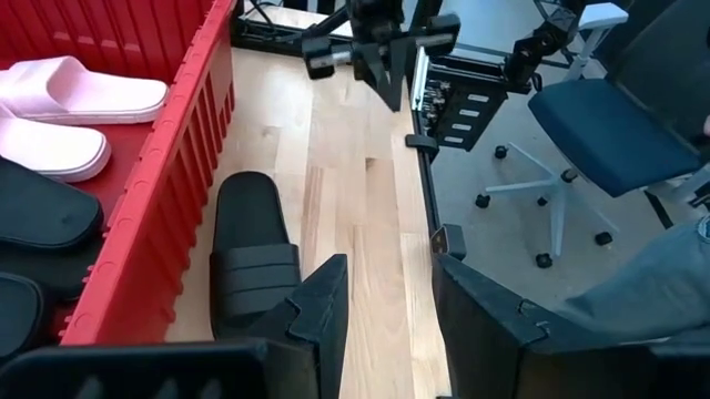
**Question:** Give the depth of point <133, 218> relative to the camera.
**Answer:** 9.3 in

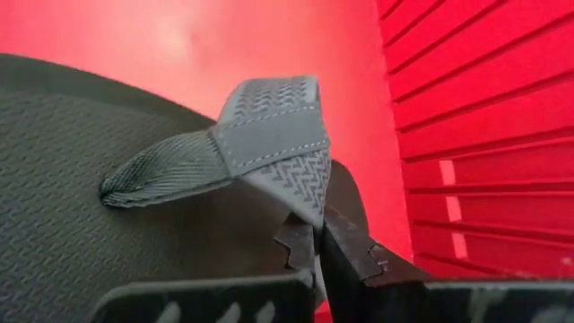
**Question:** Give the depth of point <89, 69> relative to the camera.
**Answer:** 8.9 in

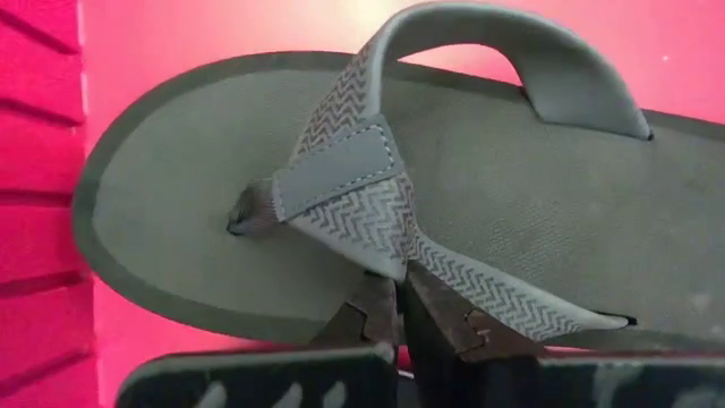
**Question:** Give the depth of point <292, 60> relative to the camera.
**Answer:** 5.8 in

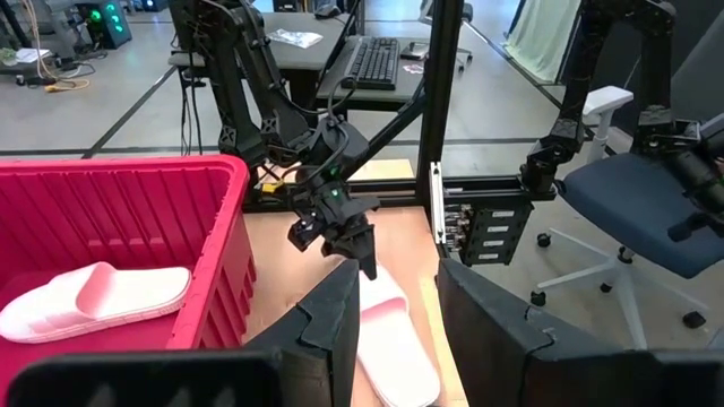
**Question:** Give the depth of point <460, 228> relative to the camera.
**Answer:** 32.0 in

